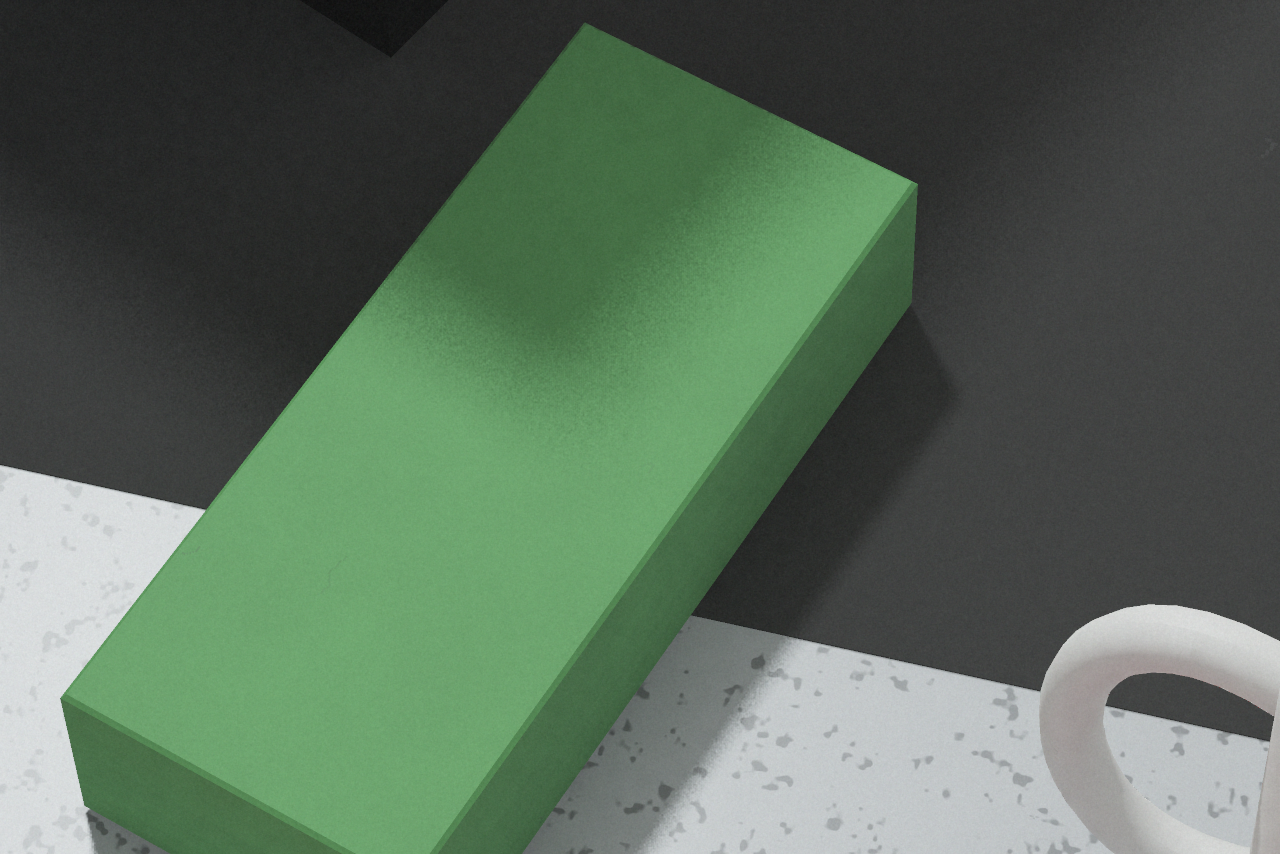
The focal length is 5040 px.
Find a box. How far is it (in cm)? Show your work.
Location: (502, 480)
Opposite edges: (324, 358), (677, 631)
Size in pixels = sqrt((677 - 324)**2 + (631 - 358)**2) = 446 px
Real size ~ 7.4 cm
Depth = focal length * real size / size in pixels = 5040 * 7.4 / 446 = 83.6 cm
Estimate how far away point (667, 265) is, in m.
0.838
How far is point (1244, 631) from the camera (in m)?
0.732
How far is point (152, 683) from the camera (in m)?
0.796
